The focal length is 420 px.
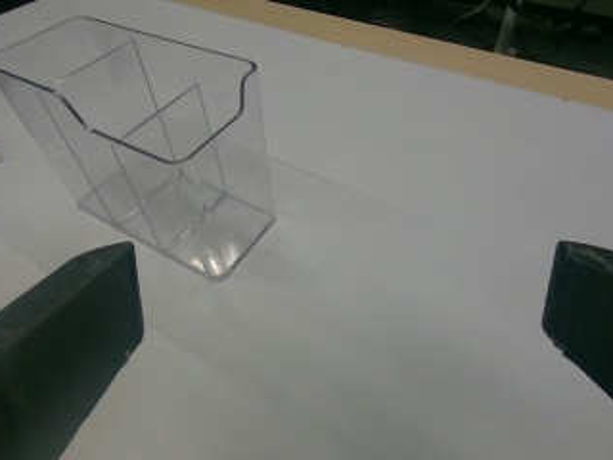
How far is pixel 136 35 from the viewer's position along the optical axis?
0.215 metres

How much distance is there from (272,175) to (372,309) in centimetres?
12.1

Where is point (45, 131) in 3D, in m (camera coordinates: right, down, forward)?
(-0.136, -0.051, 0.213)

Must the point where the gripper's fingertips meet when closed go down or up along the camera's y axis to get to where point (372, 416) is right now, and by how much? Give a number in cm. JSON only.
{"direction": "down", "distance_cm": 7.6}

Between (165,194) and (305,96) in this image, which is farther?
(305,96)

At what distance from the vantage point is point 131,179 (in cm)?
19.5

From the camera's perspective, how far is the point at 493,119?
318 mm

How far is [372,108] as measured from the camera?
0.334 meters

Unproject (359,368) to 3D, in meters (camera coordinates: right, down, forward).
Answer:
(0.025, 0.066, 0.198)

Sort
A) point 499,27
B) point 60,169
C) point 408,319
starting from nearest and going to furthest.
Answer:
point 408,319
point 60,169
point 499,27

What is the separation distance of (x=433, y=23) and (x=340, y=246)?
1.678 metres

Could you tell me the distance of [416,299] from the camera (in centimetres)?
22.1

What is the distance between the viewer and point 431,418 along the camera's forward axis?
183mm

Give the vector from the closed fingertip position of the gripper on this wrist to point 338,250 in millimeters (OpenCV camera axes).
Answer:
(11, 5, 132)

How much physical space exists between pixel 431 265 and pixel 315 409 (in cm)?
10.2

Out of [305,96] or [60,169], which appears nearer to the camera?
[60,169]

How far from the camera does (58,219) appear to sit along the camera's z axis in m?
0.269

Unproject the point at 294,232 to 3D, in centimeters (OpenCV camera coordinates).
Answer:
(-0.8, 0.2, 25.4)

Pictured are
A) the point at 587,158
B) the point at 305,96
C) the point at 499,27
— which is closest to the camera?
the point at 587,158

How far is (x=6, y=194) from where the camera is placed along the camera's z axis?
0.944ft

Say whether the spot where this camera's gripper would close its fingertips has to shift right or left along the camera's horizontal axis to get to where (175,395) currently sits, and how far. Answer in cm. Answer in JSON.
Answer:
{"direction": "left", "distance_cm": 6.9}

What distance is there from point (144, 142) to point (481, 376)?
195 mm

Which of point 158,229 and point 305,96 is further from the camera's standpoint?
point 305,96

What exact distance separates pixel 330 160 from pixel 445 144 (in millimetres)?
85

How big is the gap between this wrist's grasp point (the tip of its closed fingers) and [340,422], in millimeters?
105

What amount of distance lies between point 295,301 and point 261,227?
0.053 meters

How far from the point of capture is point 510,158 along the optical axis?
289mm
